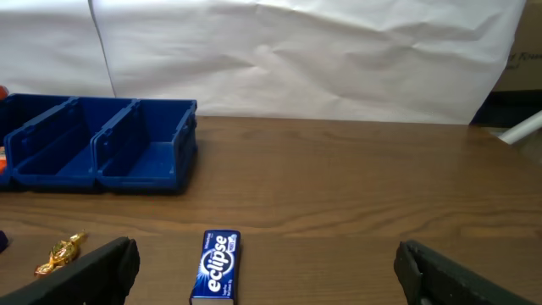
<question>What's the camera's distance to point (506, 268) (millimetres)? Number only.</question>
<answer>301</answer>
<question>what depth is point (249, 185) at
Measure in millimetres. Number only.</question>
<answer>405</answer>
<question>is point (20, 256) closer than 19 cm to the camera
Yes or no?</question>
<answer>No.</answer>
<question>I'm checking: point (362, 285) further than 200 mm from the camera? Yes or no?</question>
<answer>Yes.</answer>
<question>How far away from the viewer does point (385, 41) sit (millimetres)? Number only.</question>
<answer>535</answer>
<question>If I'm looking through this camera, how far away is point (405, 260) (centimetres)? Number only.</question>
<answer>9.5</answer>
